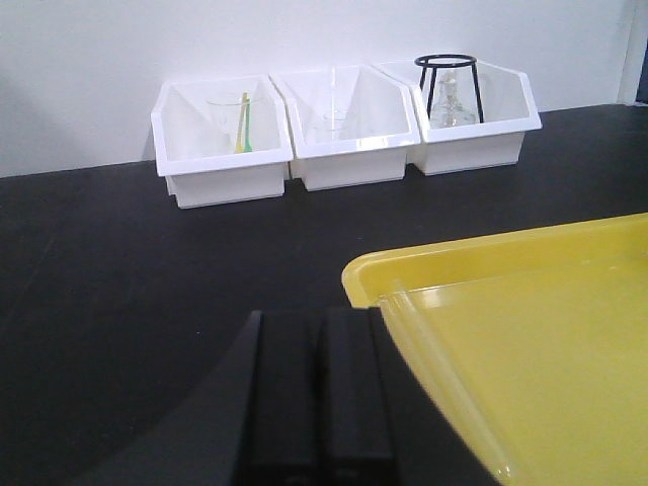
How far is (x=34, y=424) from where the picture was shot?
33.0 centimetres

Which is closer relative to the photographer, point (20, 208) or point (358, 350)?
point (358, 350)

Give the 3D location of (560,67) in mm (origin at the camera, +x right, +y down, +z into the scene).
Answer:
(425, -269, 875)

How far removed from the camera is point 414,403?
3.21 inches

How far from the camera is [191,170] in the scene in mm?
572

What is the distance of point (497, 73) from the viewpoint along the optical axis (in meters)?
0.704

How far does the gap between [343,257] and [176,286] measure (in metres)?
0.161

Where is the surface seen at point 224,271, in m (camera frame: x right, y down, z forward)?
(-0.087, 0.048, 0.483)

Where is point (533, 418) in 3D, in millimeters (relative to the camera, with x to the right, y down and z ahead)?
(135, 121, 312)

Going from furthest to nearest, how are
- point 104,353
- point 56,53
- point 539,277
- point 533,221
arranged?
point 56,53
point 533,221
point 539,277
point 104,353

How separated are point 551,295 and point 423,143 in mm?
266

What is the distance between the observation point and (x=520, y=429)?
0.306 metres

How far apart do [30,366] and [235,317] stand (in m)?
0.156

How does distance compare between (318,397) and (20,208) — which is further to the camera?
(20,208)

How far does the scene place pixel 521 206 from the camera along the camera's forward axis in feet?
1.874

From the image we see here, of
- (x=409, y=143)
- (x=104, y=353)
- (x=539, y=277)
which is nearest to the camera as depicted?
(x=104, y=353)

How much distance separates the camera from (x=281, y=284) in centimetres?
45.9

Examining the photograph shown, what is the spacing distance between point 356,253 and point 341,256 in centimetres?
1.6

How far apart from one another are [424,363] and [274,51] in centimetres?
56.3

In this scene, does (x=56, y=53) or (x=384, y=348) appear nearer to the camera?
(x=384, y=348)

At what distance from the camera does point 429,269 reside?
42.9 cm

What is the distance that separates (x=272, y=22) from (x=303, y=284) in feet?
1.504

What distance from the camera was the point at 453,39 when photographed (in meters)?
0.815
